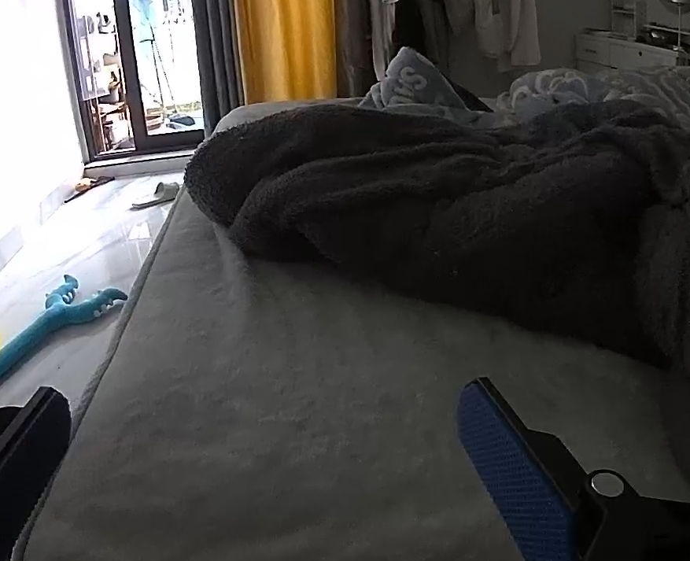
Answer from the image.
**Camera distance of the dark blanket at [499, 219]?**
417mm

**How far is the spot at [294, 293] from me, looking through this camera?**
486mm

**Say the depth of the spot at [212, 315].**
439mm

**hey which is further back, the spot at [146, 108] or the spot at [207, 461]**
the spot at [146, 108]

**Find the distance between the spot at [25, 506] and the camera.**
75mm

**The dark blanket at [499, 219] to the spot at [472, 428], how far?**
335mm

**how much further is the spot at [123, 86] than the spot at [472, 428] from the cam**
2081mm

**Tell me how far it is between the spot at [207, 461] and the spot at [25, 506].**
226mm

